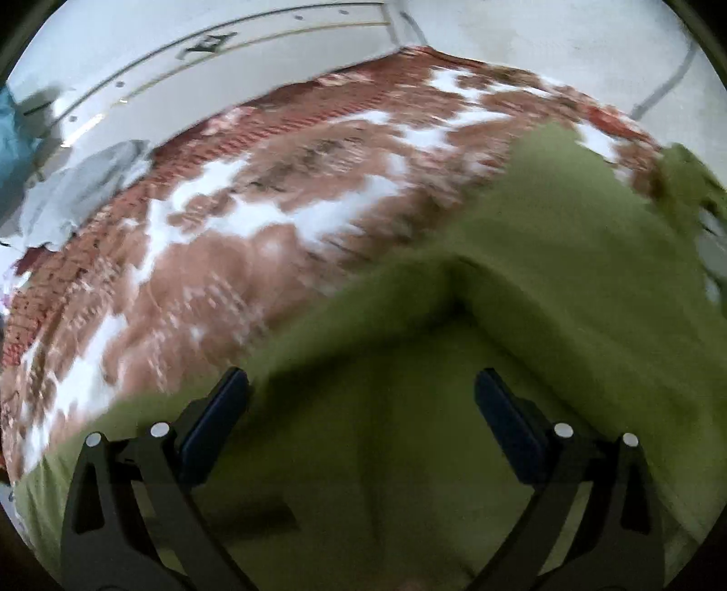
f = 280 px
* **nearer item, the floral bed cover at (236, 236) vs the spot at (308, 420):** the spot at (308, 420)
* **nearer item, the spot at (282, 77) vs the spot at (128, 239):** the spot at (128, 239)
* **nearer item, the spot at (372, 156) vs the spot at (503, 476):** the spot at (503, 476)
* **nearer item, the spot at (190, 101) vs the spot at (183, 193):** the spot at (183, 193)
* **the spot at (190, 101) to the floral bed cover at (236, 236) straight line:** 55.7 cm
